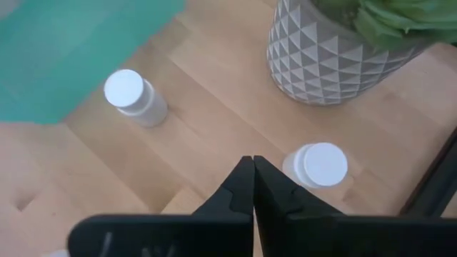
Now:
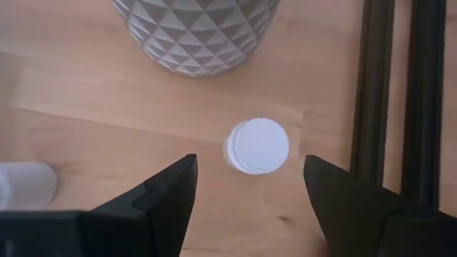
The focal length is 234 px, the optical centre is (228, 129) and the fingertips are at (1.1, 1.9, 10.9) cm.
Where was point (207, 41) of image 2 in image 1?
[324, 75]
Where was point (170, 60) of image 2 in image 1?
[286, 76]
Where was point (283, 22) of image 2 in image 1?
[383, 92]
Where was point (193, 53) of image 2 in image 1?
[307, 79]
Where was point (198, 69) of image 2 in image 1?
[300, 92]
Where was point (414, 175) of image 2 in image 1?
out of view
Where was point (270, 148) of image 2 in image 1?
[331, 167]
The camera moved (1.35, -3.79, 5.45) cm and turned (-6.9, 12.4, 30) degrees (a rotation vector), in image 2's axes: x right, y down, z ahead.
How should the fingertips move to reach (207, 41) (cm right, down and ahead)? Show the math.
Same point in image 1: (324, 75)
Lens distortion: small, but the shift is too small to rely on once the turn is undone
Depth by eye ≈ 14.7 cm
Right of the camera = (x - centre x) × depth / focal length = (207 - 228) × 14.7 / 234 = -1.3 cm
Down from the camera = (y - centre y) × depth / focal length = (41 - 129) × 14.7 / 234 = -5.5 cm
From the fingertips = (right, down, depth) - fingertips = (-1.3, -5.5, 14.7) - (1.1, 1.9, 10.9) = (-2.4, -7.4, 3.8) cm
Would closing now pinch that exact spot? no
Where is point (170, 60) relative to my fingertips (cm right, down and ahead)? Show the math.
Same point in image 1: (286, 76)
Lens distortion: small
With the camera's turn undone = (286, 76) rotated by (6.9, -12.4, -30) degrees = (196, 38)
Shift in x = 196 - 170 = 26 px
Pixels from centre = 196 - 228 = -32 px
Depth = (focal length × move right - pixels from centre × move ahead) / shift = (234 × 1.35 - (-32) × 5.45) / 26 = (315.9 - (-174.4)) / 26 = 490.3 / 26 = 18.9 cm
Right of the camera = (x - centre x) × depth / focal length = (170 - 228) × 18.9 / 234 = -4.7 cm
Down from the camera = (y - centre y) × depth / focal length = (60 - 129) × 18.9 / 234 = -5.6 cm
From the fingertips = (right, down, depth) - fingertips = (-4.7, -5.6, 18.9) - (1.1, 1.9, 10.9) = (-5.8, -7.5, 8.0) cm
Would closing now pinch that exact spot? no
